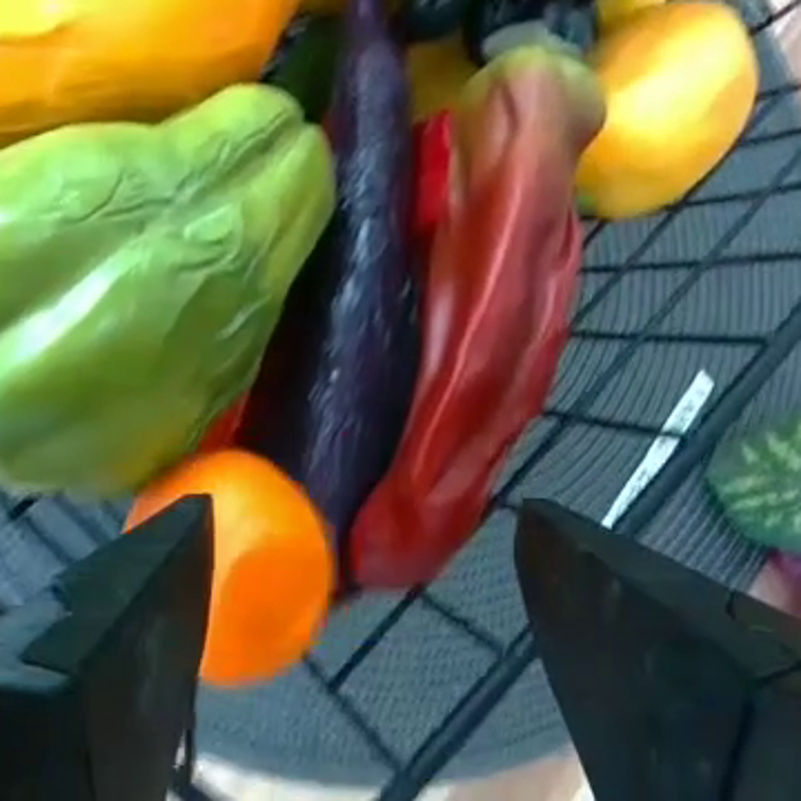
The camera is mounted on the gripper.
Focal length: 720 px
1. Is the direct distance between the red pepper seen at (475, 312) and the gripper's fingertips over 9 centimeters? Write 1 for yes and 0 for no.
0
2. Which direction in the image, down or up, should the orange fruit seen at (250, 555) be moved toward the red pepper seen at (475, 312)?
up
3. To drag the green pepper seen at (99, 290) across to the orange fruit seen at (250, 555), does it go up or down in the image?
down
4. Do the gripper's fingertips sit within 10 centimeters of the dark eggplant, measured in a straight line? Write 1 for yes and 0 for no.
1
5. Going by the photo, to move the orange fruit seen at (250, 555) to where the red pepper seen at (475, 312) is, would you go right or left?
right
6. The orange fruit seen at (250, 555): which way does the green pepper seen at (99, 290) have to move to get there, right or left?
right
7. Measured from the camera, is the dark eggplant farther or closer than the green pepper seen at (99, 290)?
farther
